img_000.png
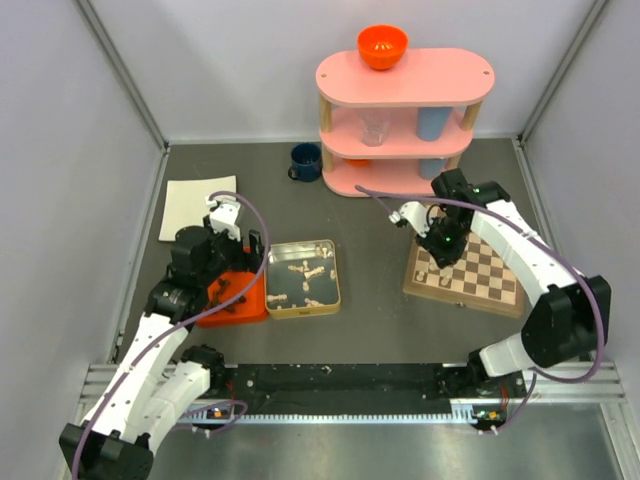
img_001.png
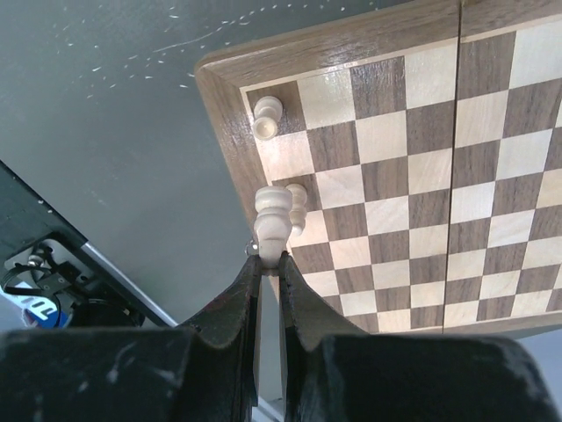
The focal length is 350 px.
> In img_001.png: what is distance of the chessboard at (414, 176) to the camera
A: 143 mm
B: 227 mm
B
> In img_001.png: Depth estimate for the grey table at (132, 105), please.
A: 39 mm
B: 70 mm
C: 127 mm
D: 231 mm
D
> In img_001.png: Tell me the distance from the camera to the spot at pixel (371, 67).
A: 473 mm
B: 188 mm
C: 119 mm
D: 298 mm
B
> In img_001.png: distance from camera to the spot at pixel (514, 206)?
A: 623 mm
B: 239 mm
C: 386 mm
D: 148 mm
B
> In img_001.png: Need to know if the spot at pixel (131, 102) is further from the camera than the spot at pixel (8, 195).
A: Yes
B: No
B
